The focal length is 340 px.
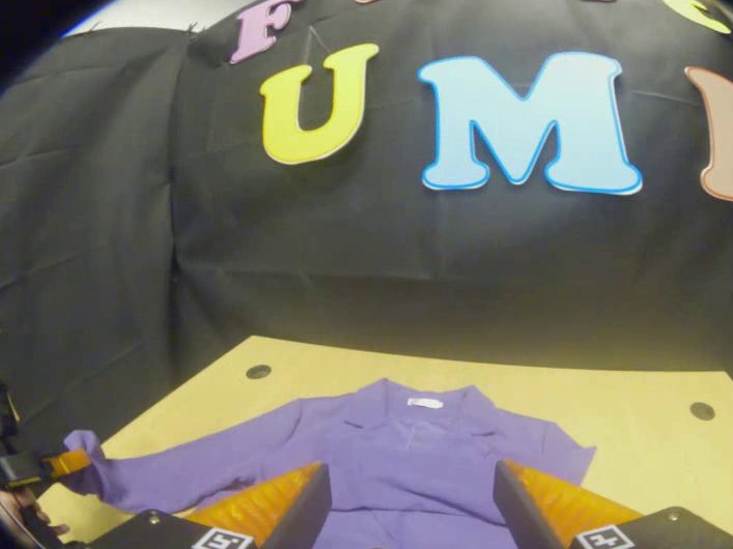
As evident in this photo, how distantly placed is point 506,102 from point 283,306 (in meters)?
0.654

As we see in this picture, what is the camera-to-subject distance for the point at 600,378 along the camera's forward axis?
1.442 feet

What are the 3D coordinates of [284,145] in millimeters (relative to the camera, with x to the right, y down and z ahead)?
(-184, -319, 661)

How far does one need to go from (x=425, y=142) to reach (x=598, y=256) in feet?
1.172

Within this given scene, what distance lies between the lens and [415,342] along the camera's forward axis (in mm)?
629

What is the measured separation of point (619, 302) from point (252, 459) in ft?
2.061

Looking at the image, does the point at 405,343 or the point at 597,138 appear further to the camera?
the point at 405,343

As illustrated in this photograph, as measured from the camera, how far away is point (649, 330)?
41.3cm

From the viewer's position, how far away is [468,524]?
219 millimetres

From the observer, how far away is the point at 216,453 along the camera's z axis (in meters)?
0.380

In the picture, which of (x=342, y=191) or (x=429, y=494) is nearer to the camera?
(x=429, y=494)

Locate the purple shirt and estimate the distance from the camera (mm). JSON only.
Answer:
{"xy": [415, 465], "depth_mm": 331}

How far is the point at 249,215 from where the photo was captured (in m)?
0.746

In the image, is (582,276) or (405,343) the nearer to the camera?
(582,276)

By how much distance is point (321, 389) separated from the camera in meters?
0.551

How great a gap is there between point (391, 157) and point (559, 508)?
1.951 ft

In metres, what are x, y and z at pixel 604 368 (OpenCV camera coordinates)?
(0.432, 0.183, 0.469)

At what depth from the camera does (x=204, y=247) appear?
0.852 m
